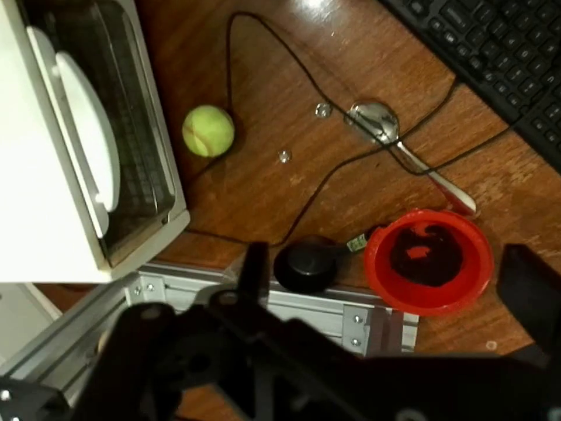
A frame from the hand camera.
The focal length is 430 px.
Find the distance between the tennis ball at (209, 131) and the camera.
51.5 centimeters.
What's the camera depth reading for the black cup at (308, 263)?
60.8 centimeters.
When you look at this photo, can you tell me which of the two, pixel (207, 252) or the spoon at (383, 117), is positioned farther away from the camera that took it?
Pixel (207, 252).
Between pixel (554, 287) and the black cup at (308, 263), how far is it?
49.1 centimeters.
